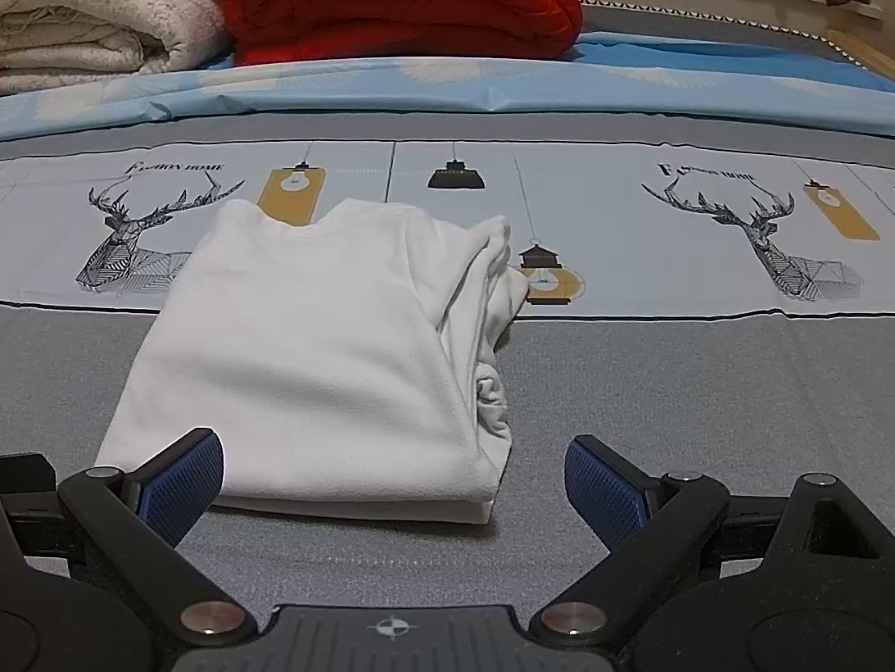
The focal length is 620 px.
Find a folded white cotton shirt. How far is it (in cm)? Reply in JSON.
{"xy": [319, 353], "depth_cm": 34.6}
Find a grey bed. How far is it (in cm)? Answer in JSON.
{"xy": [769, 402], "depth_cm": 35.3}
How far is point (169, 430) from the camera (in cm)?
32.5
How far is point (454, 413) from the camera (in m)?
0.30
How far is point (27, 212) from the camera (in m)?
0.61
